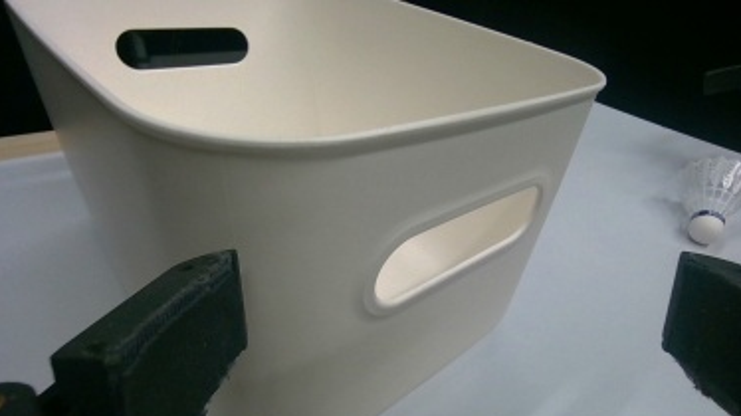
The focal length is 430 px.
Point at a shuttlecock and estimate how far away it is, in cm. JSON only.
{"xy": [720, 183], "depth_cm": 37.4}
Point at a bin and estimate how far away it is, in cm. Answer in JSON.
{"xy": [329, 163], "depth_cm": 9.1}
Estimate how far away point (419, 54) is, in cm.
25.9
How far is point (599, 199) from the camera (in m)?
0.42
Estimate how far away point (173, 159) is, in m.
0.09
